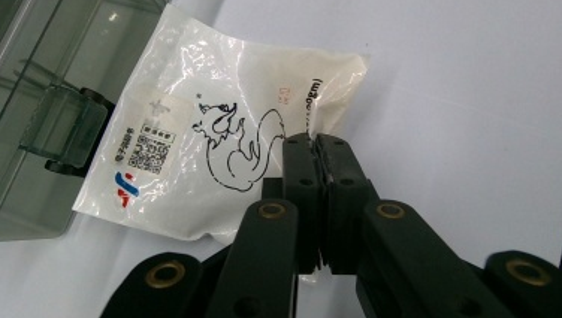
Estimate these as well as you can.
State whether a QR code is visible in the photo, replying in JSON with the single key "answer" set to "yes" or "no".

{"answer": "yes"}

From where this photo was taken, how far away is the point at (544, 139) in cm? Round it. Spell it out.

eleven centimetres

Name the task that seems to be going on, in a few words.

Picking up a printed packet

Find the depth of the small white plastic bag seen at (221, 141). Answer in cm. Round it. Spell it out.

twelve centimetres

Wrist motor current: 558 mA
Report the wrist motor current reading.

558 mA

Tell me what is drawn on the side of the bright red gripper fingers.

The gripper fingers are black, not red, and no drawing is visible on them.

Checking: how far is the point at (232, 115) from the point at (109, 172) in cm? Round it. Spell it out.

five centimetres

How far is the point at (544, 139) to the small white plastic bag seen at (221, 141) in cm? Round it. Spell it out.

eleven centimetres

